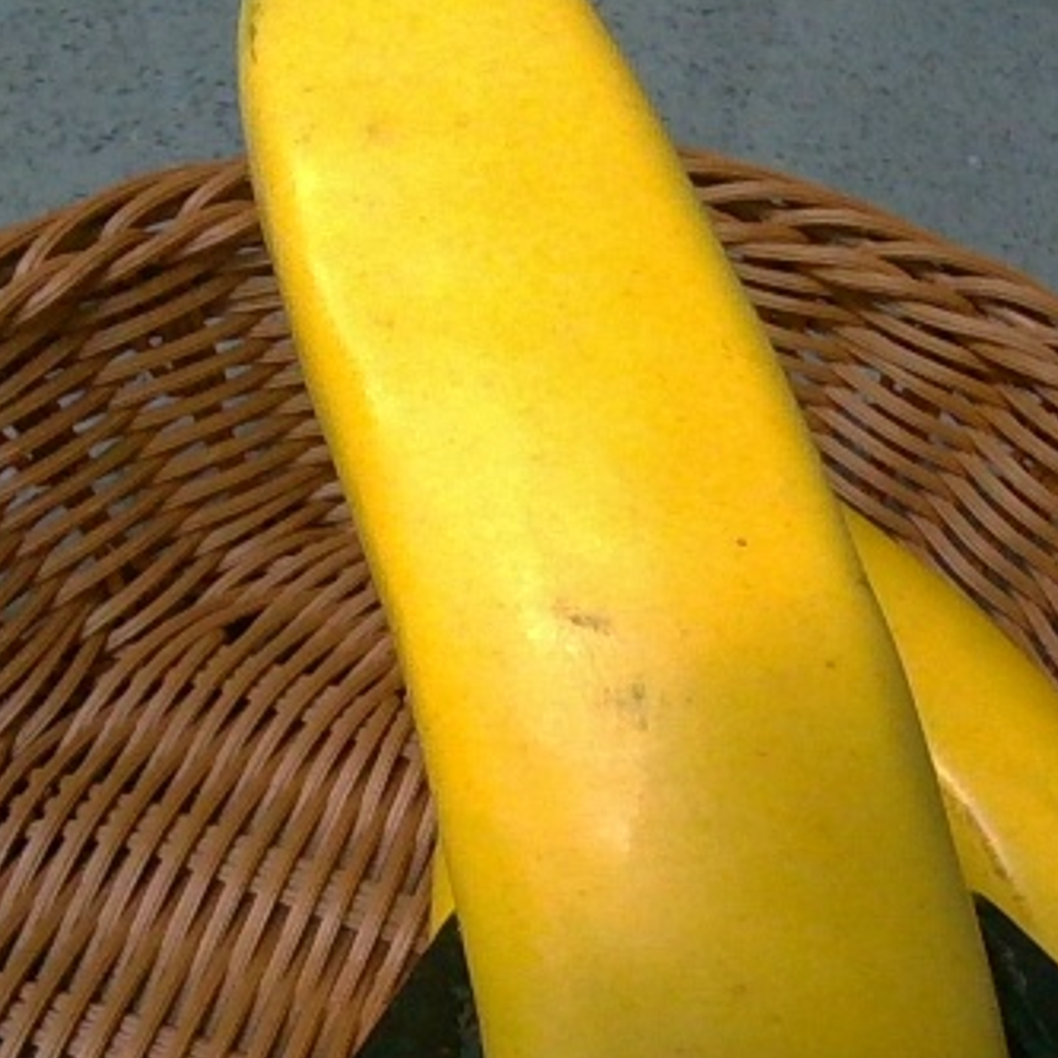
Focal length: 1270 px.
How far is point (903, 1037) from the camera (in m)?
0.075
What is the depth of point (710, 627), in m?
0.077
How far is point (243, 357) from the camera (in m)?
0.209
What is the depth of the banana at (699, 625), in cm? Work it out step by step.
Physical span ≈ 3.1 cm
Opposite edges: (407, 685), (871, 590)
Apparent span = √((871 - 407)² + (685 - 590)²) = 474 px
Distance = focal length × physical span / apparent span = 1270 × 3.1 / 474 = 8.3 cm
